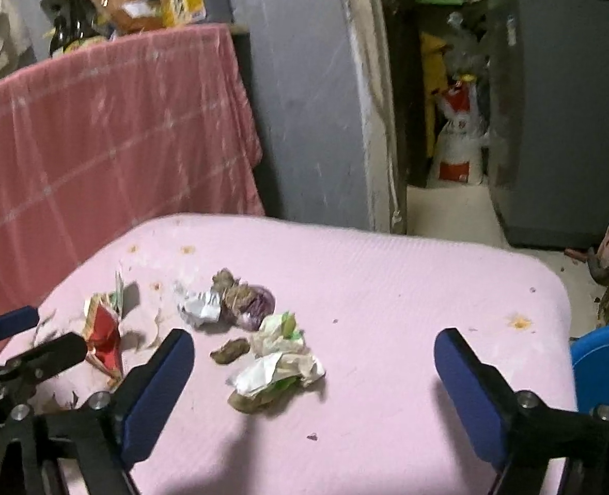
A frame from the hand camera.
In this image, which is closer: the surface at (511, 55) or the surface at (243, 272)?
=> The surface at (243, 272)
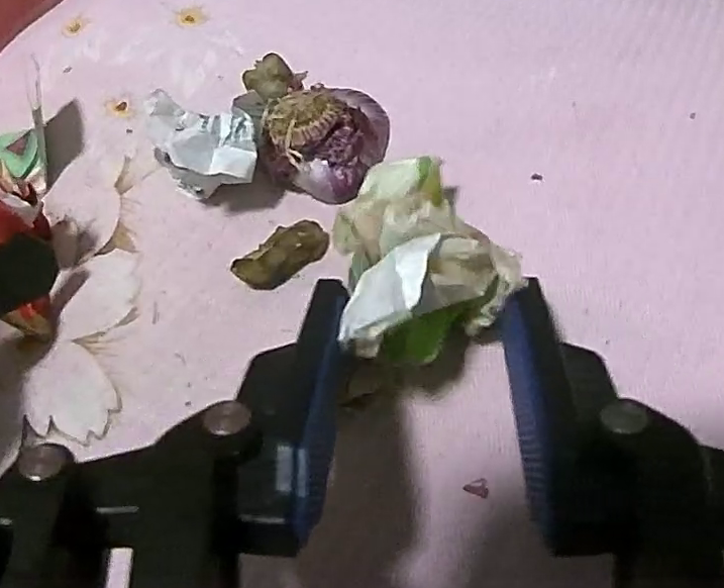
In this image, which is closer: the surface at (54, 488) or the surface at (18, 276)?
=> The surface at (54, 488)
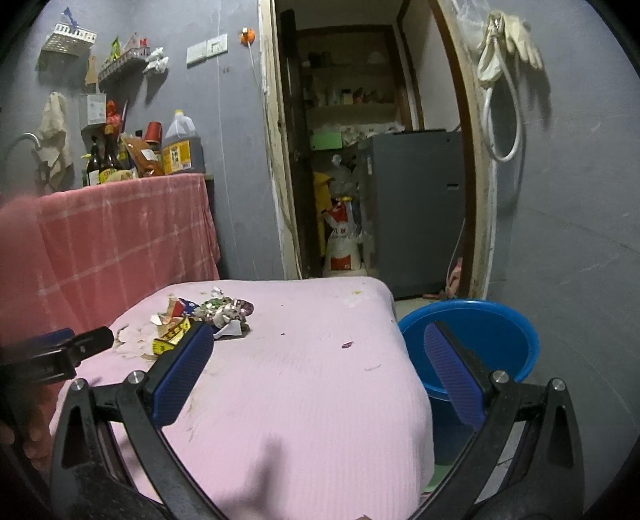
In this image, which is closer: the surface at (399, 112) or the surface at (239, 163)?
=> The surface at (239, 163)
